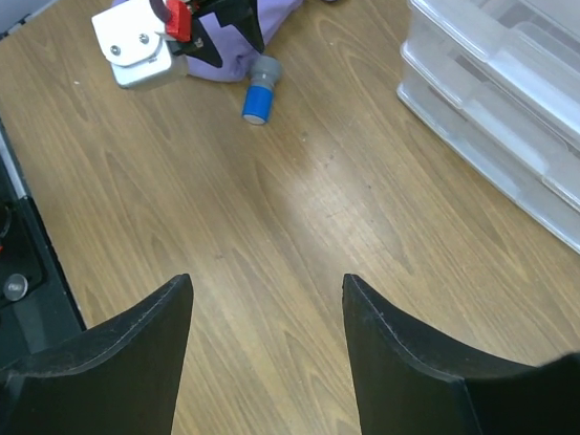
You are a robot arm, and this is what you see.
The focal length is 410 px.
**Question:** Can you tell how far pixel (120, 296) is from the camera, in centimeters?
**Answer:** 43.1 centimeters from the camera.

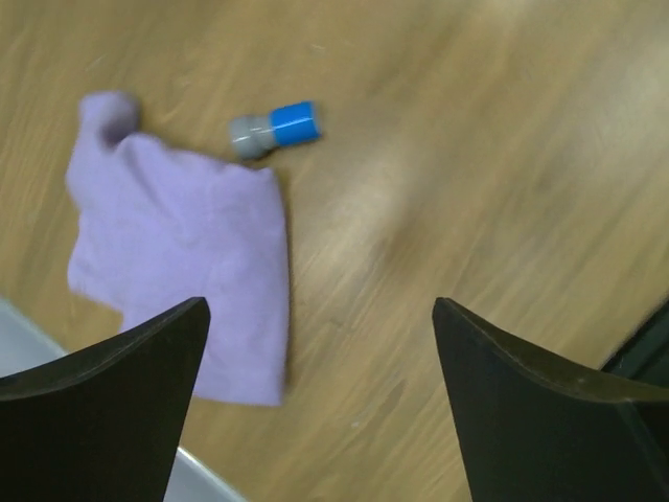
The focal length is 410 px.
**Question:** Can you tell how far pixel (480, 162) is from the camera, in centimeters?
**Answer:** 29.0 centimeters from the camera.

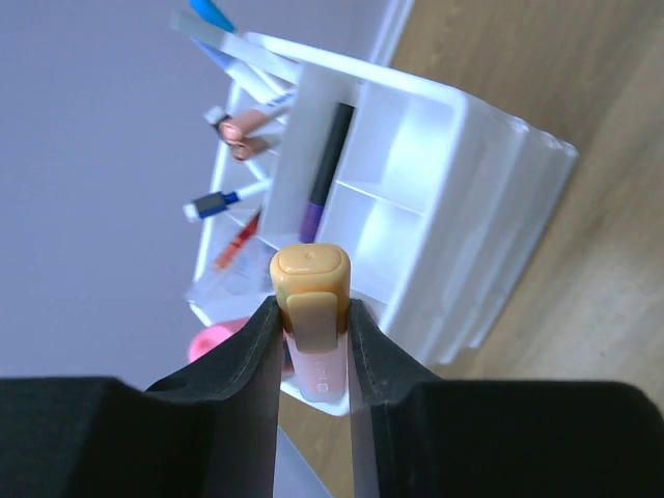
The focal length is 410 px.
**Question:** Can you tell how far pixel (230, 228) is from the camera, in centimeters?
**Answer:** 33.3 centimeters from the camera.

